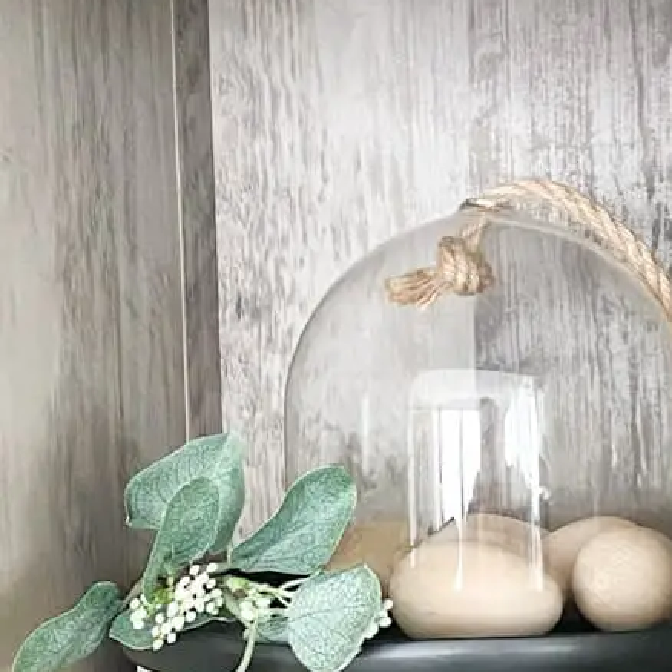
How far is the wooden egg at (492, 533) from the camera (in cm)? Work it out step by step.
Edges: (430, 534), (544, 552)
Actual size ≈ 4.8 cm
Size in the image = sqrt((544 - 430)^2 + (552 - 534)^2) = 115 px
Focal length ≈ 1870 px
Distance = focal length * actual size / size in the image = 1870 * 4.8 / 115 = 78.1 cm
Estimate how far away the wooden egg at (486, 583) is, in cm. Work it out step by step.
Edges: (389, 593), (562, 594)
Actual size ≈ 7.0 cm
Size in the image = sqrt((562 - 389)^2 + (594 - 593)^2) = 173 px
Distance = focal length * actual size / size in the image = 1870 * 7.0 / 173 = 75.7 cm
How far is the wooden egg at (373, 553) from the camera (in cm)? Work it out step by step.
Edges: (328, 570), (406, 522)
Actual size ≈ 3.9 cm
Size in the image = sqrt((406 - 328)^2 + (570 - 522)^2) = 92 px
Distance = focal length * actual size / size in the image = 1870 * 3.9 / 92 = 79.3 cm
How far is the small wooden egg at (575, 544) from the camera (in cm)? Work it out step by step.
Edges: (633, 521), (562, 592)
Actual size ≈ 4.2 cm
Size in the image = sqrt((633 - 562)^2 + (592 - 521)^2) = 100 px
Distance = focal length * actual size / size in the image = 1870 * 4.2 / 100 = 78.5 cm
